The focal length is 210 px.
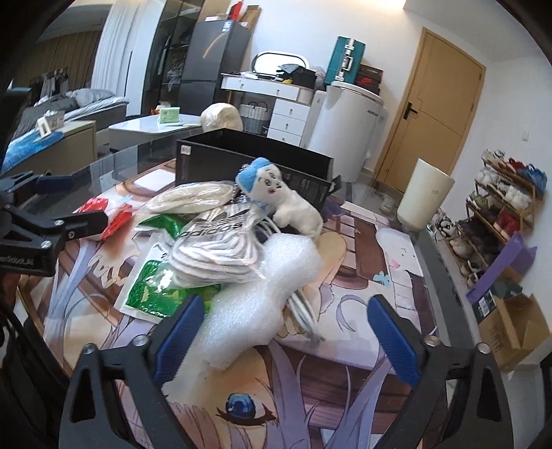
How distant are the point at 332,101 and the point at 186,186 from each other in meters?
0.377

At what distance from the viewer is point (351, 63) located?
1.346 m

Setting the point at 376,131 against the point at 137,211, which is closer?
the point at 137,211

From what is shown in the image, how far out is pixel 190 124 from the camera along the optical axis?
937mm

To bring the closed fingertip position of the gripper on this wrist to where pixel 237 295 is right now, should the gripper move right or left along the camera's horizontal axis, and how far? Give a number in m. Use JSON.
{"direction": "left", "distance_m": 0.027}

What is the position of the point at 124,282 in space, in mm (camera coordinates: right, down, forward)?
(-127, 34, 128)

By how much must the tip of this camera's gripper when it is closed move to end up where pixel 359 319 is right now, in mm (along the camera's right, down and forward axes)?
(62, 32, 37)

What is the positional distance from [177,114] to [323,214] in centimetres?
117.4

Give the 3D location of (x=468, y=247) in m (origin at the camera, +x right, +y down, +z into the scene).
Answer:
(1.484, 0.062, 1.247)

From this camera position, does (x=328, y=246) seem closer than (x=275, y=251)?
No

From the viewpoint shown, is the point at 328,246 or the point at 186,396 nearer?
the point at 186,396

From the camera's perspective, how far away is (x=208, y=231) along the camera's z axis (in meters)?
0.128

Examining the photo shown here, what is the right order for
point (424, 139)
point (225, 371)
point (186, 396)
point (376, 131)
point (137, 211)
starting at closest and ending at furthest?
1. point (186, 396)
2. point (225, 371)
3. point (137, 211)
4. point (376, 131)
5. point (424, 139)

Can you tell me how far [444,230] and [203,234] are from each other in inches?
81.65

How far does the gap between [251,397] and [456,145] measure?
2.849 meters

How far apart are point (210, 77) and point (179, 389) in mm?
2454

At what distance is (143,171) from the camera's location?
0.276 metres

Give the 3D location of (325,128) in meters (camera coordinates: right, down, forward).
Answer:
(0.087, -0.248, 0.422)

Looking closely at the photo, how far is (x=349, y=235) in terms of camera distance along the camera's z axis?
0.889 ft

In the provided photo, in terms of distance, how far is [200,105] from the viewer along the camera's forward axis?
1.817 meters

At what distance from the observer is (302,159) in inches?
11.40

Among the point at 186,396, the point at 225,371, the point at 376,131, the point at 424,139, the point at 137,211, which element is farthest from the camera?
the point at 424,139

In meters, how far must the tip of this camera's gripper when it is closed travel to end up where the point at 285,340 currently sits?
0.035

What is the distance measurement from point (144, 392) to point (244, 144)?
12.21 inches

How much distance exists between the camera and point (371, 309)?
0.103m

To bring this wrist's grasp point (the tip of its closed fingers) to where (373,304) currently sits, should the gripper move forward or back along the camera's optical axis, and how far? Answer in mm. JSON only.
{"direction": "back", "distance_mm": 29}

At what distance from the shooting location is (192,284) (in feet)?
0.365
